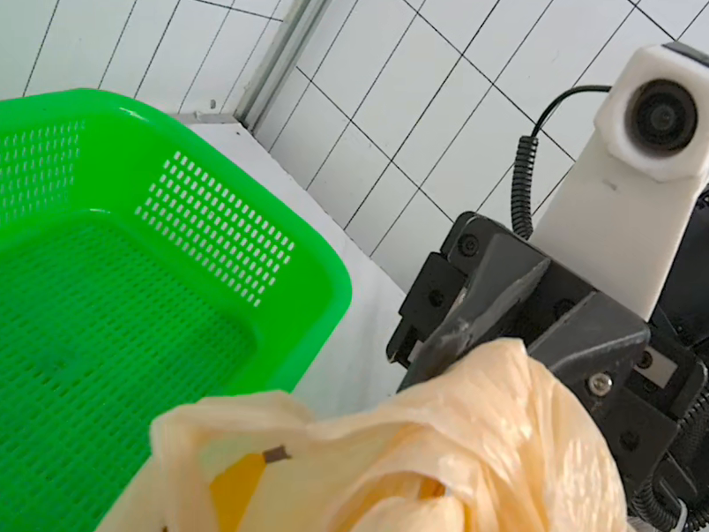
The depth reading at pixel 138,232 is 55 cm.
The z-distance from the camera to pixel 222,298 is 55 cm.
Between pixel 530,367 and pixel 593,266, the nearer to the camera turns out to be pixel 530,367.
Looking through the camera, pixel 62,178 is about 51 cm away.
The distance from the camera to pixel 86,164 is 52 cm.
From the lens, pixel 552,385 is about 11 cm away.
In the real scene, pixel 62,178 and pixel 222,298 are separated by 15 cm, point to point.
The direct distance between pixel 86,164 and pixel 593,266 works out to 44 cm.
